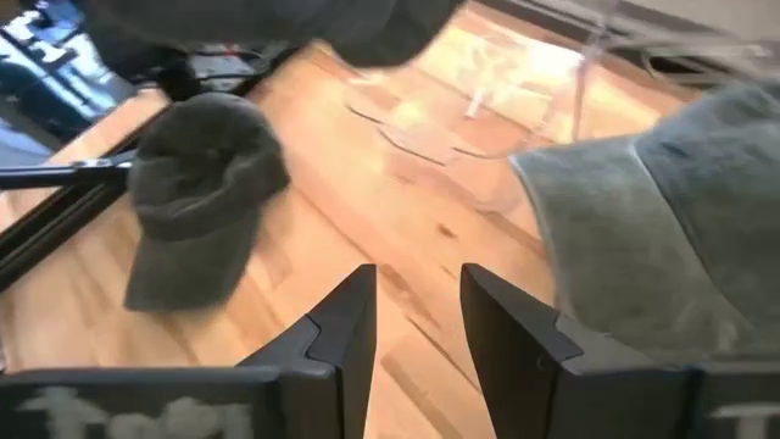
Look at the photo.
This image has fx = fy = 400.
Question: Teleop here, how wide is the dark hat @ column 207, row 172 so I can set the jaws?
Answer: 5.5in

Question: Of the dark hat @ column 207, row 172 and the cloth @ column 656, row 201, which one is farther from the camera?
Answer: the dark hat

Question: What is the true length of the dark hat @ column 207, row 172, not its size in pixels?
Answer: 9.6in

